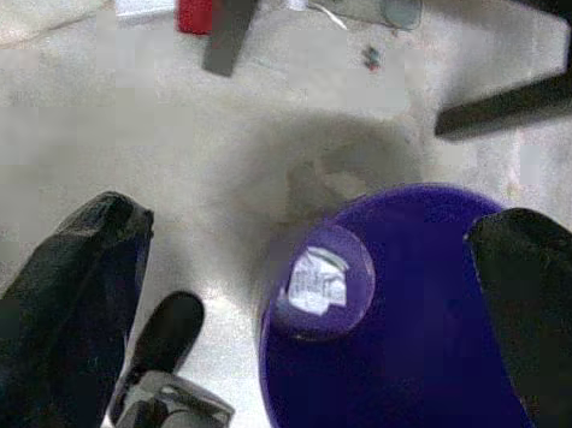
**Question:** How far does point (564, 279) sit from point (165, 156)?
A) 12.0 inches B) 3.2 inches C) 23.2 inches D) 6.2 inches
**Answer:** C

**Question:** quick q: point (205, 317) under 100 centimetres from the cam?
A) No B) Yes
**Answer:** B

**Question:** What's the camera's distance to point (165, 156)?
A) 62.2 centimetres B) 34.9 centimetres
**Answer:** A

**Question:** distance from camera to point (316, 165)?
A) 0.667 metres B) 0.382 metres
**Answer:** A

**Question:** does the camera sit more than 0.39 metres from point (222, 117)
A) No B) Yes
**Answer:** B

